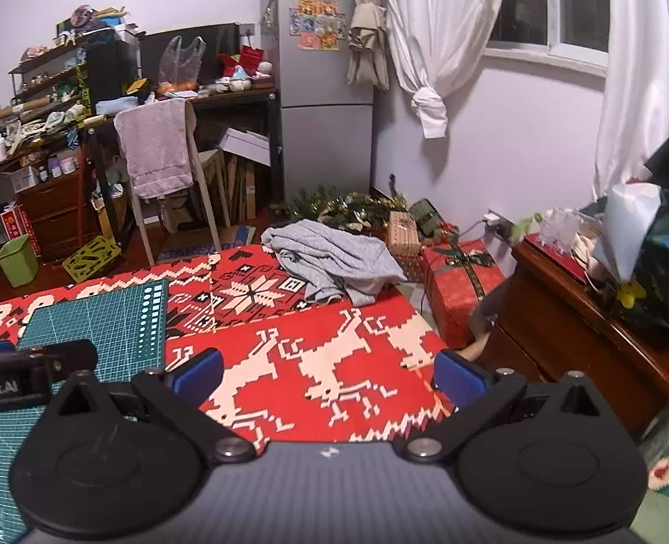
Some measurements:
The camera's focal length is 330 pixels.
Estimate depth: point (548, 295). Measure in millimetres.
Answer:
618 mm.
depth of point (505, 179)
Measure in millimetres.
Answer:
1078 mm.
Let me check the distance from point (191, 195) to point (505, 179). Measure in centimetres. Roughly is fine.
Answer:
156 cm.
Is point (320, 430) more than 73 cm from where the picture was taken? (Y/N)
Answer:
N.
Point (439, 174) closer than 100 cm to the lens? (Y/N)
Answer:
N.
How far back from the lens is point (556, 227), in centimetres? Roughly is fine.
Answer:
61 cm.
